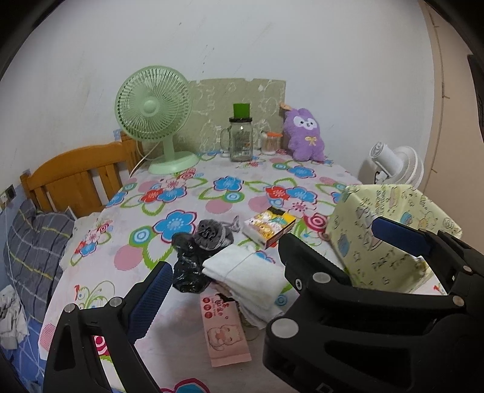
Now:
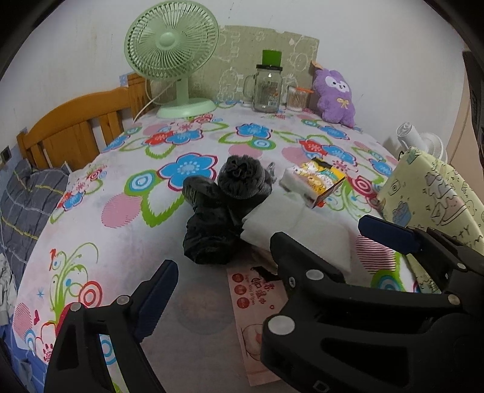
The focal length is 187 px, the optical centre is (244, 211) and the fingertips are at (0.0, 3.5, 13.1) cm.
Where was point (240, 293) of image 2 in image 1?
[207, 309]
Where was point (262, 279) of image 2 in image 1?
[222, 300]
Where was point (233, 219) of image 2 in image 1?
[202, 263]
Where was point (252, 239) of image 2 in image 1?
[213, 276]
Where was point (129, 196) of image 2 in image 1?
[133, 247]
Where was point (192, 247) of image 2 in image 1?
[177, 281]
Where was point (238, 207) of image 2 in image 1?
[206, 256]
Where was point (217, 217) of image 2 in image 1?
[192, 263]
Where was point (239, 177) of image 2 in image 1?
[207, 237]
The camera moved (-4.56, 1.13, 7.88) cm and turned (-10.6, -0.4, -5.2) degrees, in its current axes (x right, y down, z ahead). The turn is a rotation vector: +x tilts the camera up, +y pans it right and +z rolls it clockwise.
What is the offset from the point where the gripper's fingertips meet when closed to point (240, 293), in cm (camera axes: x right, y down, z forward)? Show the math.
Same point in image 1: (207, 309)
Lens distortion: too large to triangulate
Depth ≈ 12.5 cm
Right of the camera ≈ -0.3 cm
Down from the camera ≈ 5.9 cm
Offset = (right, down, depth) − fingertips = (-0.3, 5.9, 12.5) − (0.0, 3.5, 13.1) = (-0.3, 2.4, -0.6) cm
Would the fingertips close on that exact spot? no
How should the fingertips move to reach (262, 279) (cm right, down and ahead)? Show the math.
Same point in image 1: (222, 300)
Lens distortion: too large to triangulate
Depth ≈ 13.4 cm
Right of the camera ≈ 1.4 cm
Down from the camera ≈ 5.1 cm
Offset = (right, down, depth) − fingertips = (1.4, 5.1, 13.4) − (0.0, 3.5, 13.1) = (1.4, 1.6, 0.3) cm
Would the fingertips close on that exact spot? maybe
